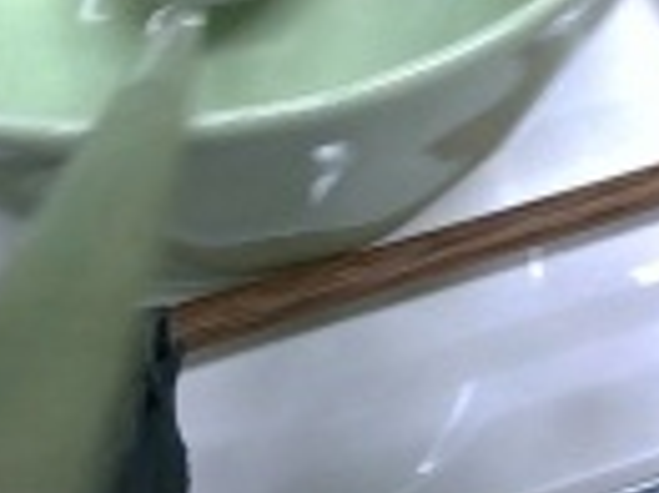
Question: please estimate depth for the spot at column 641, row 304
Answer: ~0.16 m

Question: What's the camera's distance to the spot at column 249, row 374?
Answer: ~0.15 m

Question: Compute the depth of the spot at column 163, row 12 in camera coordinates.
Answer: ~0.18 m

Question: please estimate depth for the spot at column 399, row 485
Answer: ~0.15 m

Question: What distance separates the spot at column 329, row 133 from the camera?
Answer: ~0.10 m

